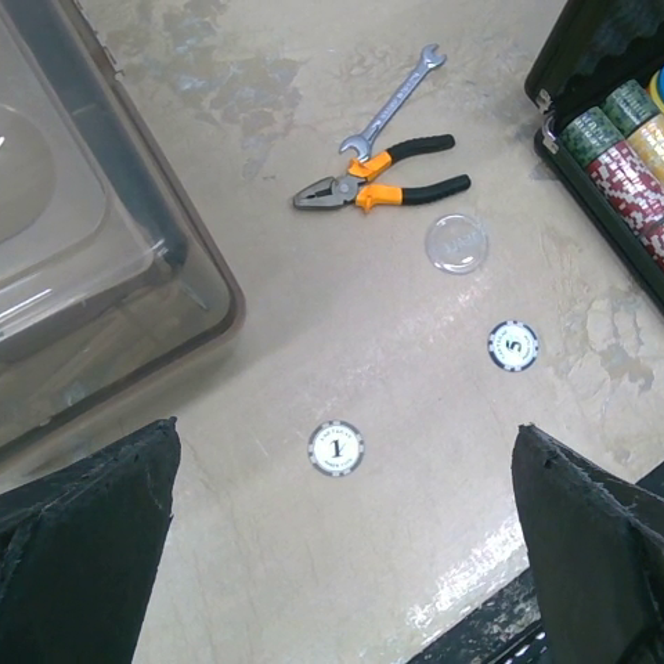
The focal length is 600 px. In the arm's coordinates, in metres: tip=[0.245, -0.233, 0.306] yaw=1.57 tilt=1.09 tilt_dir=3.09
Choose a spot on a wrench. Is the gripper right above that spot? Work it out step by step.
Wrench: pixel (358, 141)
Spot straight below the gripper: (324, 468)
Gap right in the image ≈ 0.021 m
Gap up in the image ≈ 0.259 m
Image right, in the arm's axes = (cos(yaw), sin(yaw)) = (cos(1.57), sin(1.57)) = (0.001, 1.000)
Image up, in the arm's axes = (-sin(yaw), cos(yaw)) = (-1.000, 0.001)
Move = gap right × image right + gap up × image up = 0.021 × (0.001, 1.000) + 0.259 × (-1.000, 0.001) = (-0.259, 0.021) m
New position = tip + move = (0.245, -0.233) + (-0.259, 0.021) = (-0.014, -0.212) m
Distance to move = √((-0.259)² + 0.021²) = 0.260 m
Lined up (within 0.02 m)? 0.260 ≥ 0.02, so no
